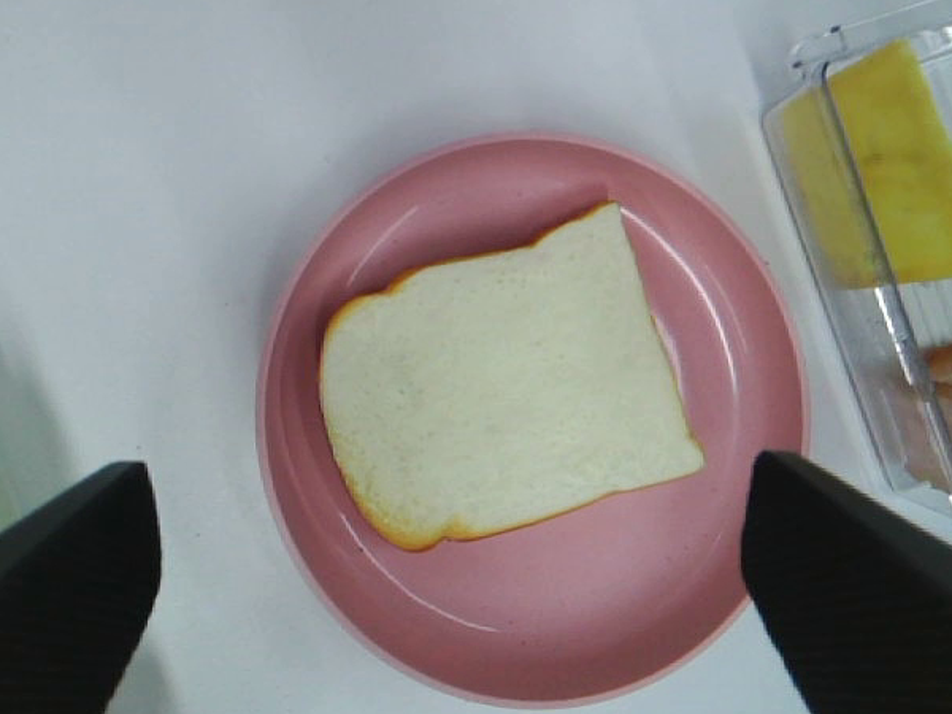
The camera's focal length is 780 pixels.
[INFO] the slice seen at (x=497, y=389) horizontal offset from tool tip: Right: 2.0 cm
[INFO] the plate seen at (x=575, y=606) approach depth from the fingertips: 14.5 cm
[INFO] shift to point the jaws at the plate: Right: 5.1 cm and down: 14.8 cm
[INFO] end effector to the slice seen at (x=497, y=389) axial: 15.7 cm
